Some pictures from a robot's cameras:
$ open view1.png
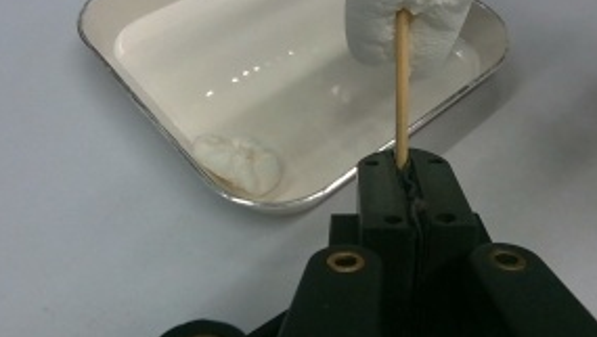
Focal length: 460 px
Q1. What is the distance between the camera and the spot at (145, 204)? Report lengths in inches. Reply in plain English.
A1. The spot at (145, 204) lies at roughly 7.0 inches from the camera.

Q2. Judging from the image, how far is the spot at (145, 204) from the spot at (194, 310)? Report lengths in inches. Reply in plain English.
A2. The actual distance between the spot at (145, 204) and the spot at (194, 310) is close to 1.9 inches.

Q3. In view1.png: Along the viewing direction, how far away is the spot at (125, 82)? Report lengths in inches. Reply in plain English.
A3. The image puts the spot at (125, 82) at a depth of 7.4 inches.

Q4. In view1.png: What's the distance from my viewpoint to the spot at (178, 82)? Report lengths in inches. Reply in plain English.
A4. From the lens, the spot at (178, 82) is about 8.3 inches away.

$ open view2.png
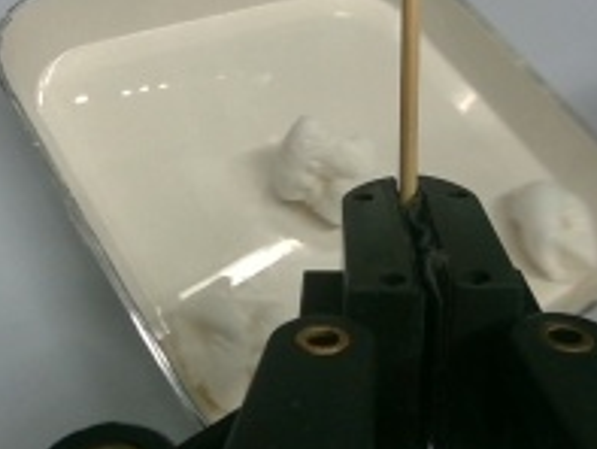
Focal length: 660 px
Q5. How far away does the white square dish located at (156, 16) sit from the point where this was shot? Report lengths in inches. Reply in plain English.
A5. The white square dish located at (156, 16) lies at roughly 8.1 inches from the camera.

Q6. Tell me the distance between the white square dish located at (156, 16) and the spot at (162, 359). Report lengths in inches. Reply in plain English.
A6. As the crow flies, the white square dish located at (156, 16) to the spot at (162, 359) is 4.6 inches.

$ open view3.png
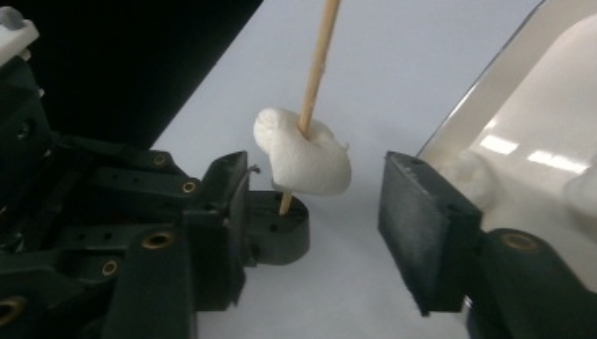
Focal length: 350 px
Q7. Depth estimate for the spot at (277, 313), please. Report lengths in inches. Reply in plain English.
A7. Relative to the camera, the spot at (277, 313) sits at a depth of 7.9 inches.

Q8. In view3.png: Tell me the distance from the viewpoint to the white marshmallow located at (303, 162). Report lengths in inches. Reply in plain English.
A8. The white marshmallow located at (303, 162) is at a depth of 3.8 inches.

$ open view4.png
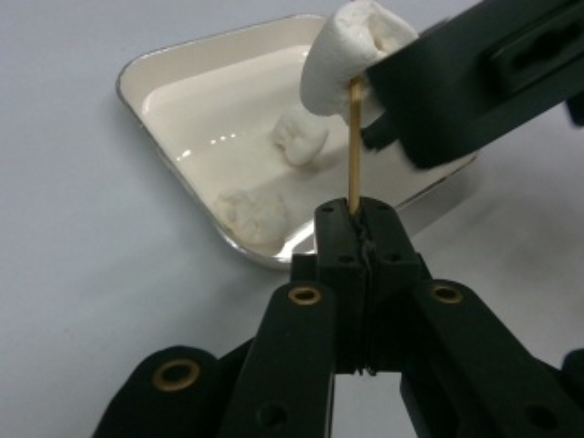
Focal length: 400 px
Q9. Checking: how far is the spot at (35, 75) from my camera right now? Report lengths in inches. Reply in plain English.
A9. The distance from the camera to the spot at (35, 75) comes out to 8.9 inches.

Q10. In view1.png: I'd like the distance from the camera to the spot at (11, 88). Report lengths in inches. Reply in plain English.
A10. Relative to the camera, the spot at (11, 88) sits at a depth of 8.5 inches.

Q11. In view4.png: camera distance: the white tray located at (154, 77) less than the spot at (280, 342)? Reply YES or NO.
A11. NO

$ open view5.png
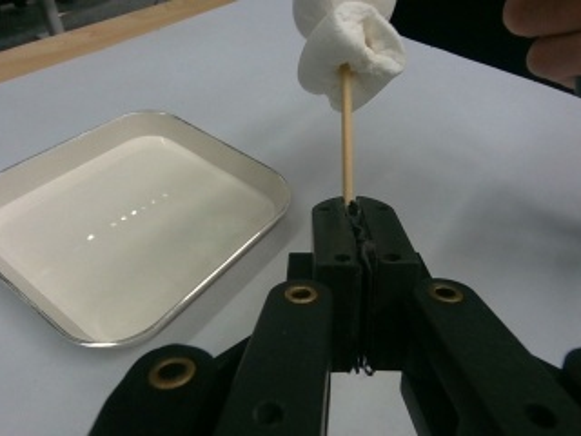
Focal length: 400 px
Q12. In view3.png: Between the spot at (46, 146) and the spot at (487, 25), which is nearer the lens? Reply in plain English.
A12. Between the spot at (487, 25) and the spot at (46, 146), the one that comes first in depth is the spot at (46, 146).

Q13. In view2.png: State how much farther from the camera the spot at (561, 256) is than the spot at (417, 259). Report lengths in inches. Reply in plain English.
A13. From the viewpoint, the spot at (561, 256) is farther than the spot at (417, 259) by approximately 4.1 inches.

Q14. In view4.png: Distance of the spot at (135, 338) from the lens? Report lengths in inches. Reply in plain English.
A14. Along the camera's viewing axis, the spot at (135, 338) is 5.8 inches out.

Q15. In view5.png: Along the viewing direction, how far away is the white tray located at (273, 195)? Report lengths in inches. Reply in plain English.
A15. The distance between the lens and the white tray located at (273, 195) is 10.5 inches.

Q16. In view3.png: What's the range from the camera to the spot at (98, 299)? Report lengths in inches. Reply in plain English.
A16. The image puts the spot at (98, 299) at a depth of 2.4 inches.

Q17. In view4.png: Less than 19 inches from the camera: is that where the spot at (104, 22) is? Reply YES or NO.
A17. YES

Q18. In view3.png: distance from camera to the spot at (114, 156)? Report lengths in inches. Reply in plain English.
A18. The camera sees the spot at (114, 156) at a depth of 5.7 inches.

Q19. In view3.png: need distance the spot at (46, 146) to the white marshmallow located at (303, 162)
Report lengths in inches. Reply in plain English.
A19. Measured point to point, the spot at (46, 146) and the white marshmallow located at (303, 162) are 4.2 inches apart.

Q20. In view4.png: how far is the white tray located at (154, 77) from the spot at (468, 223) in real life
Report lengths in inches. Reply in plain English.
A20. The distance of the spot at (468, 223) from the white tray located at (154, 77) is about 7.3 inches.

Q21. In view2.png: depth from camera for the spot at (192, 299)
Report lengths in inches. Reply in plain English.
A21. The distance from the camera to the spot at (192, 299) comes out to 6.3 inches.

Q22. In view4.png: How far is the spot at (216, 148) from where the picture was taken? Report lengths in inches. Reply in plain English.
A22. The distance between the lens and the spot at (216, 148) is 8.1 inches.

